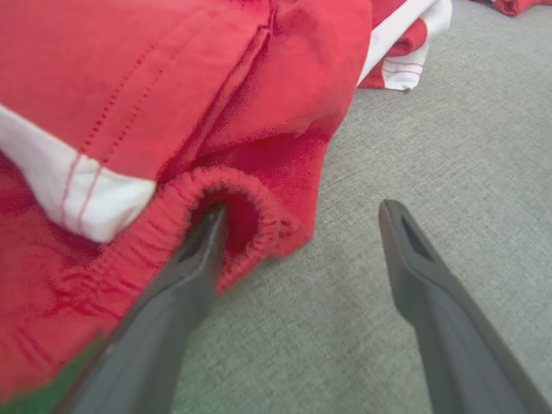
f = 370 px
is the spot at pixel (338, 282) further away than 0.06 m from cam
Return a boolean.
true

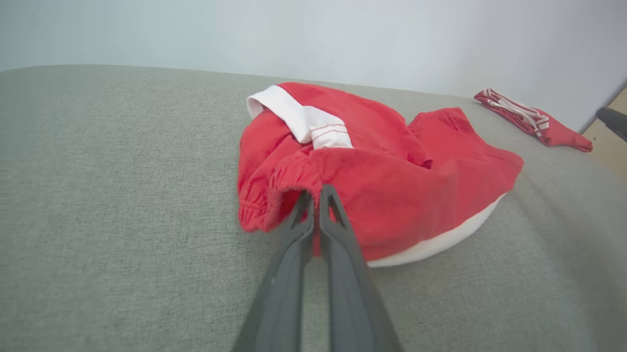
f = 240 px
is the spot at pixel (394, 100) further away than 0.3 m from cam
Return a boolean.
true

